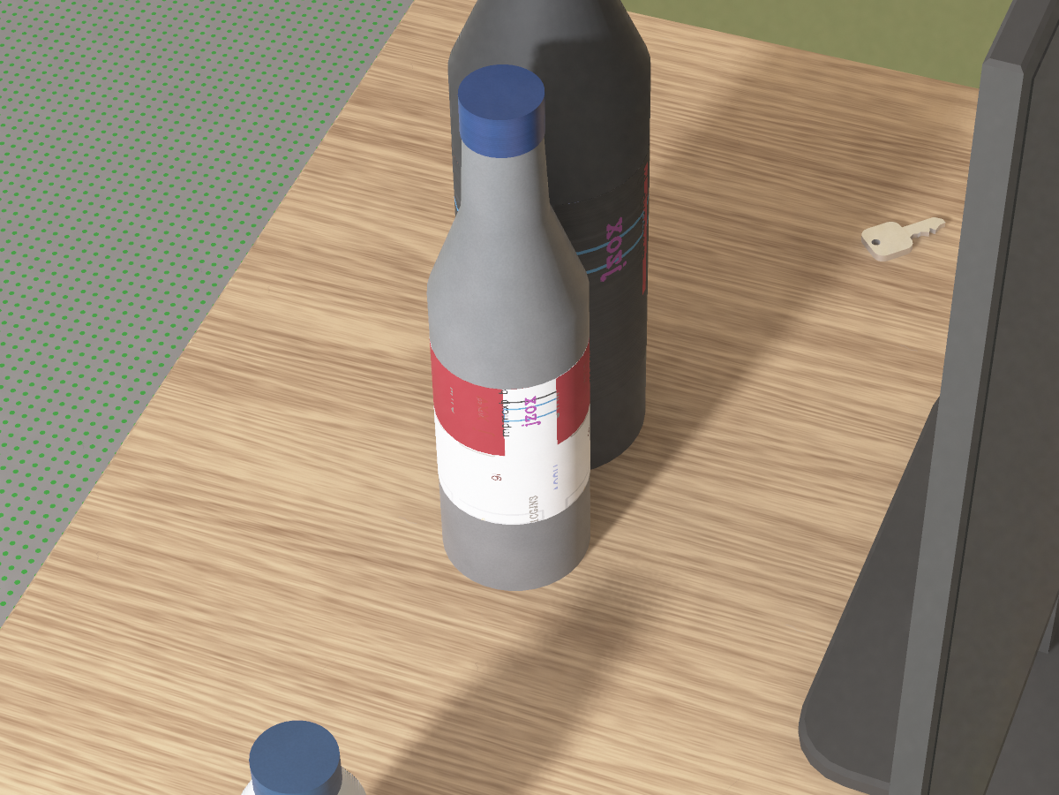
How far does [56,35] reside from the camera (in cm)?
249.3

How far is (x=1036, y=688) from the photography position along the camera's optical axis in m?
1.03

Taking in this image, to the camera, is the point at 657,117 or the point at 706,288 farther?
the point at 657,117

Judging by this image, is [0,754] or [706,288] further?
[706,288]

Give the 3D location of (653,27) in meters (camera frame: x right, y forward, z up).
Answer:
(0.060, 1.328, 0.180)

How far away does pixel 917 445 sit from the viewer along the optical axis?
1.12m

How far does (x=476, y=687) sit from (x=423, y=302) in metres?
0.21

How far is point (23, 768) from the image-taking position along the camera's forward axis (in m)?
1.03

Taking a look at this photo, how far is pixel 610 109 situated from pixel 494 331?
0.304ft

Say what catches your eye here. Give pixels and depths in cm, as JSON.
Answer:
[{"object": "key", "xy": [897, 238], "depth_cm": 121.5}]

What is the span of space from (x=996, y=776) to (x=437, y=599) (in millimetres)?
230

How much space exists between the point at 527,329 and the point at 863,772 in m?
0.21

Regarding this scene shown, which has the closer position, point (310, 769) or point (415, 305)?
point (310, 769)

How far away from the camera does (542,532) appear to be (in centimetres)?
105.9

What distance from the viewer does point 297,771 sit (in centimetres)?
89.5

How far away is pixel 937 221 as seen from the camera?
1.22 meters

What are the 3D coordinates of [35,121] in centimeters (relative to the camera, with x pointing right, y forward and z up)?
(-43.7, 241.0, 24.4)

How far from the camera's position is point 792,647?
3.476 ft
